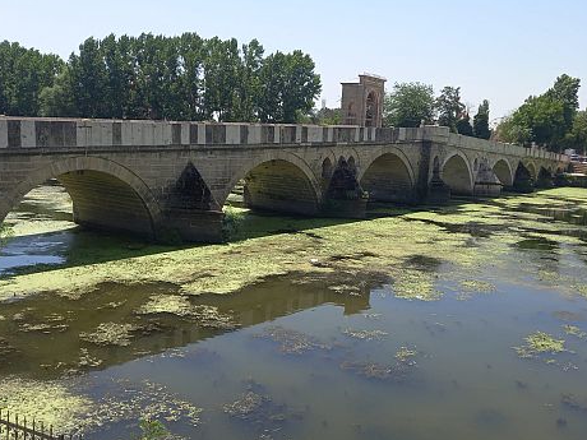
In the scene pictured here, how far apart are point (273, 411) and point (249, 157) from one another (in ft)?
54.3

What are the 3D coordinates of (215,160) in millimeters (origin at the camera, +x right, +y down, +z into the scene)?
(-3084, -2373, 23712)

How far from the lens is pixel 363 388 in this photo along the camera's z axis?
1092cm

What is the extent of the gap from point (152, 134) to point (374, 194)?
22944 mm

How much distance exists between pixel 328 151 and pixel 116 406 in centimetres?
2262

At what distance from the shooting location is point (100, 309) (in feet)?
47.8

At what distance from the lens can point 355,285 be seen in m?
18.0

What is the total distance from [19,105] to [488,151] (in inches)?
1761

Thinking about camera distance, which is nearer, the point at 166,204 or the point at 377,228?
the point at 166,204

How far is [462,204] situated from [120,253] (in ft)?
89.9

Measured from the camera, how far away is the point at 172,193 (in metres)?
22.0

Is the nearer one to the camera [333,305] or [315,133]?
[333,305]

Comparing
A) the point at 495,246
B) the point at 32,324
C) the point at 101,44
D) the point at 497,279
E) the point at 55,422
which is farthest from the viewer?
the point at 101,44

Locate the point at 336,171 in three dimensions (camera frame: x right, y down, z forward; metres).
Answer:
(2.28, -2.57, 31.51)

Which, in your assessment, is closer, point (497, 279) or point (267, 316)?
point (267, 316)

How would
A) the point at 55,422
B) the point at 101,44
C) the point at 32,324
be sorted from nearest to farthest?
the point at 55,422 < the point at 32,324 < the point at 101,44

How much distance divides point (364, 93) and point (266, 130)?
19672 mm

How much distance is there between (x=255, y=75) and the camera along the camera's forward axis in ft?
196

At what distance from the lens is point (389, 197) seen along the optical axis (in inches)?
1604

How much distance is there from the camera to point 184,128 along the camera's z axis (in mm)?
22094

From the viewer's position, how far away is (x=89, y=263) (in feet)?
60.8

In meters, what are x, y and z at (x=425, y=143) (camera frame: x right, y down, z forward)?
(9.12, -5.29, 40.74)

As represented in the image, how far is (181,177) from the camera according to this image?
22147 mm
